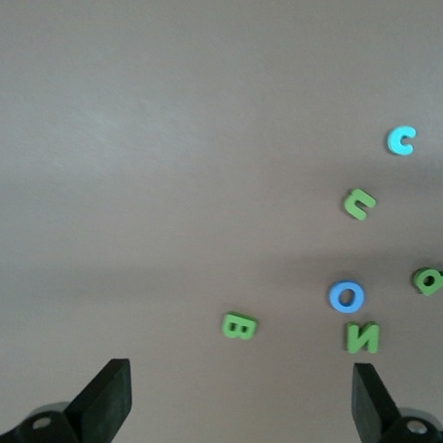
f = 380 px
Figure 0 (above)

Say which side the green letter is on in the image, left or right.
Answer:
Right
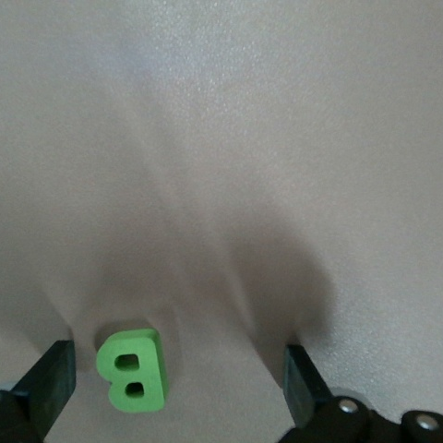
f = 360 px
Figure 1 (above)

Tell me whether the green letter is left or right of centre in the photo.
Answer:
Left
